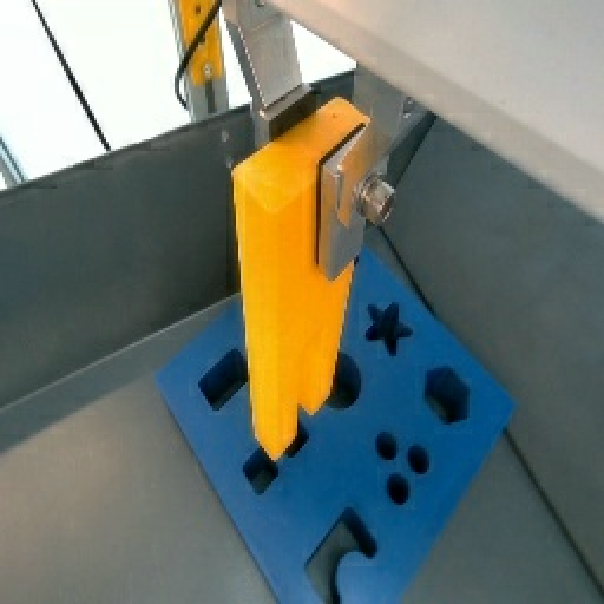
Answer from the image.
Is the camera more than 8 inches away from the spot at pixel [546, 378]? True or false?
True.
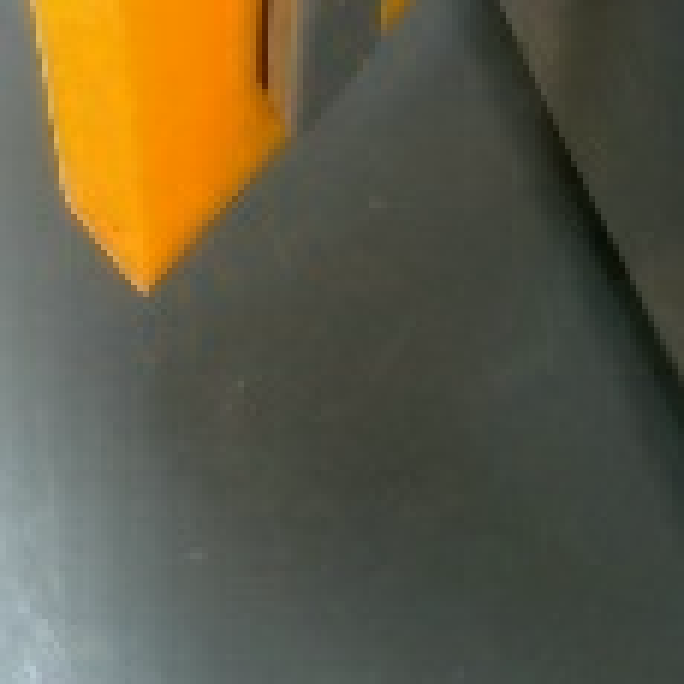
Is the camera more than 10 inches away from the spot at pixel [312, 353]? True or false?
False.
